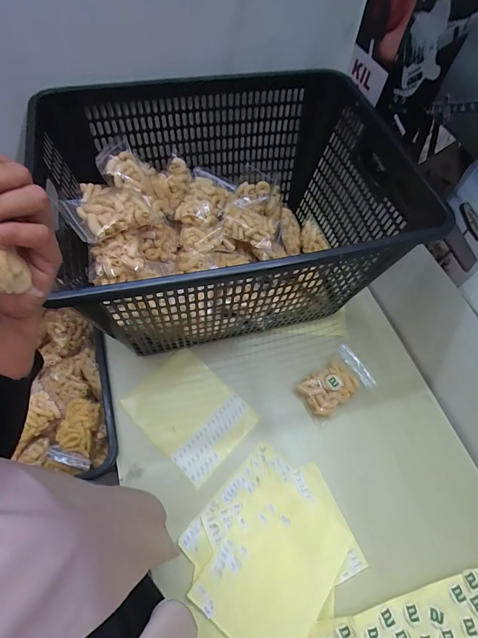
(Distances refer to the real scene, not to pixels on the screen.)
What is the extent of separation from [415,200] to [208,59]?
0.492 m

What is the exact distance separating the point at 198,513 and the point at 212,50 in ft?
2.744

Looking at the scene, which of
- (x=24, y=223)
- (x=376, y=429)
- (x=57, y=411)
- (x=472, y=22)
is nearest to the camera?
(x=24, y=223)

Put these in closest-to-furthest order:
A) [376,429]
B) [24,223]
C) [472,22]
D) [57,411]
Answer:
[24,223] < [472,22] < [376,429] < [57,411]

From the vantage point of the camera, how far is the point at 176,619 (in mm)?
304

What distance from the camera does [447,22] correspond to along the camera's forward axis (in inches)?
18.36

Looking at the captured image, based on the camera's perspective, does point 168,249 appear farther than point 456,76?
Yes

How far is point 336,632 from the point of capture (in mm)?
463

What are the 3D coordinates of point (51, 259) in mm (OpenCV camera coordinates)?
(-149, -47, 269)

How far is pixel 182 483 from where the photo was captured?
1.842 feet

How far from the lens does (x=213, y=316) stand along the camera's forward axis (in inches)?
20.68

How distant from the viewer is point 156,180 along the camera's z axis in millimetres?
631

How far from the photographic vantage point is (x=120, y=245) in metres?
0.544

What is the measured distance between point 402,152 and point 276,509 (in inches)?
25.45

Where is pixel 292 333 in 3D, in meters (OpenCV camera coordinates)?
(0.112, 0.030, 0.712)

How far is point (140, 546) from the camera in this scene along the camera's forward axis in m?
0.327

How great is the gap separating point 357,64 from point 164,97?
37.5cm

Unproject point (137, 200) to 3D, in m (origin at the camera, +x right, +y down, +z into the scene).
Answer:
(-0.168, -0.197, 0.561)

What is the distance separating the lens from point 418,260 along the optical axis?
0.609m

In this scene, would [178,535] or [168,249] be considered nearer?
[178,535]

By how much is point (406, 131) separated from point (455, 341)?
37.6cm

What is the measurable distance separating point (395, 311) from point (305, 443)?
31.1 centimetres
